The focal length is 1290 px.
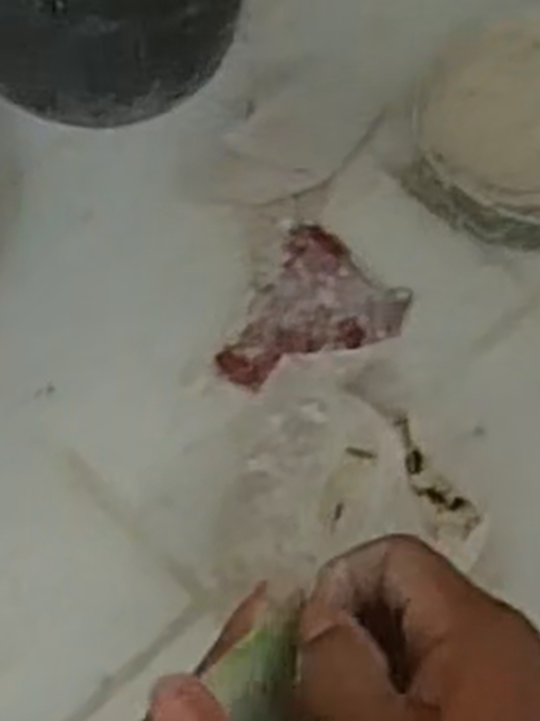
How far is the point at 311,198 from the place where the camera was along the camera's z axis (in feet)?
2.979

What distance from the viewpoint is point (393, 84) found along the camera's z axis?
3.021ft

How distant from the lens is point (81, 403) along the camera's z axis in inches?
32.67

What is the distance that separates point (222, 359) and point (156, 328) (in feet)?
0.170

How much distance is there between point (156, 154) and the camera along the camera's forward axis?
90.2cm

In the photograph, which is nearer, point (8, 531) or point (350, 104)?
point (8, 531)

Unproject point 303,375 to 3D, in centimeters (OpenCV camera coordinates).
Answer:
(1.8, 0.8, 70.8)

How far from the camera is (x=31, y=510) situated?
2.621ft

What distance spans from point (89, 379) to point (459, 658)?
19.83 inches

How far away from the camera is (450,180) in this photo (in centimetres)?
88.2

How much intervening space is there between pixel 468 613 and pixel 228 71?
62.7 cm

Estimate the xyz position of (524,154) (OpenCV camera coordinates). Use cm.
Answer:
(18.0, -14.6, 92.1)

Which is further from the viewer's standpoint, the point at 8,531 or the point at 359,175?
the point at 359,175

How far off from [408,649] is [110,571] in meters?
0.414

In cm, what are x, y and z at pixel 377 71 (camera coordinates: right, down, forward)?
(7.7, -20.5, 92.9)

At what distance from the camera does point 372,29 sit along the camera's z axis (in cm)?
95.2

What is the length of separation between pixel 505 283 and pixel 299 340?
0.149 meters

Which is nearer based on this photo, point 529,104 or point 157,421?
point 157,421

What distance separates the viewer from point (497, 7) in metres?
0.984

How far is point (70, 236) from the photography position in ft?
2.899

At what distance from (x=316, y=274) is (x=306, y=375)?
168 millimetres
